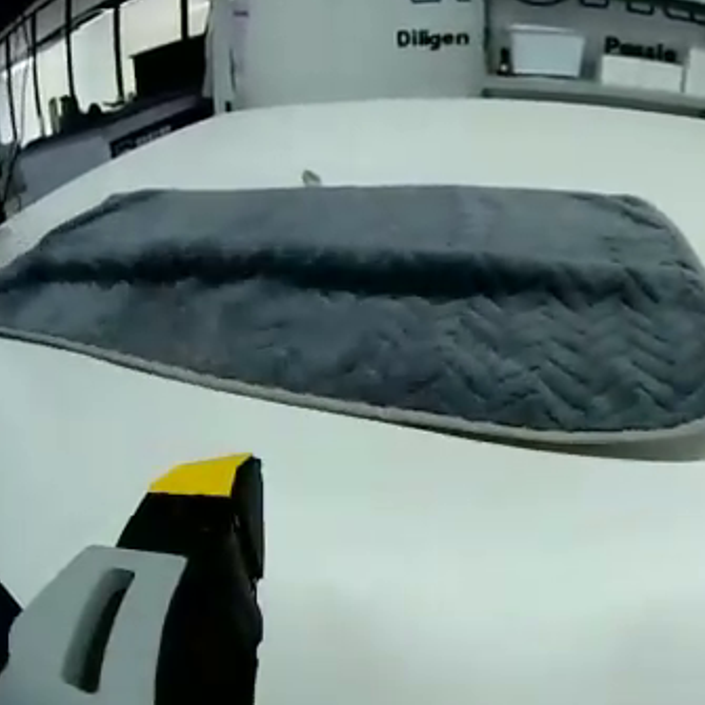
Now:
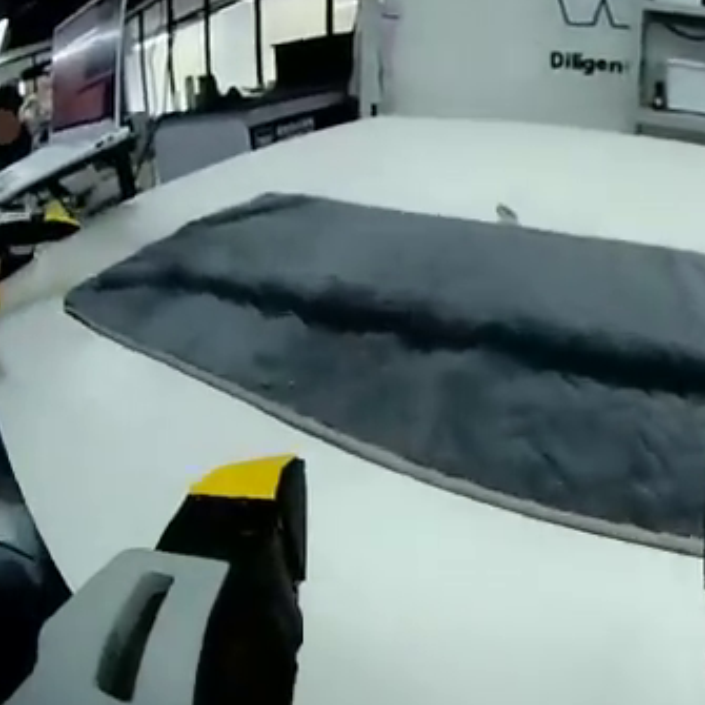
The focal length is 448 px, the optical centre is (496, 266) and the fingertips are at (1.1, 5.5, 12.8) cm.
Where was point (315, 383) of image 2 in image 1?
[134, 328]
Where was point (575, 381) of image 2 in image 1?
[331, 295]
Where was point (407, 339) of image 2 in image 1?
[204, 280]
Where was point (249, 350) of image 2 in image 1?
[92, 315]
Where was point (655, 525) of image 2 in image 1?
[384, 401]
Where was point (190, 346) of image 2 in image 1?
[49, 321]
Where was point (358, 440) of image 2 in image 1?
[158, 361]
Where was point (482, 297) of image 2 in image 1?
[261, 237]
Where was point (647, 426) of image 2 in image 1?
[386, 323]
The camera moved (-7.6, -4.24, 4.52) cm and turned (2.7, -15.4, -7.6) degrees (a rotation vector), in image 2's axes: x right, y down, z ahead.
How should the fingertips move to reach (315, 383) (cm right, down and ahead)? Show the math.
In image 1: (134, 328)
Lens distortion: too large to triangulate
Depth ≈ 23.5 cm
Right of the camera ≈ -10.4 cm
Down from the camera ≈ 6.7 cm
From the fingertips = (right, down, depth) − fingertips = (-10.4, 6.7, 23.5) − (1.1, 5.5, 12.8) = (-11.5, 1.2, 10.7) cm
Would the fingertips close on that exact spot? no
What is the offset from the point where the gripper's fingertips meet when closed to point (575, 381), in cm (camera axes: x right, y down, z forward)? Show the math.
In image 1: (331, 295)
Lens distortion: too large to triangulate
Depth ≈ 24.2 cm
Right of the camera ≈ 4.4 cm
Down from the camera ≈ 6.5 cm
From the fingertips = (right, down, depth) − fingertips = (4.4, 6.5, 24.2) − (1.1, 5.5, 12.8) = (3.3, 1.0, 11.4) cm
Would the fingertips close on that exact spot? no
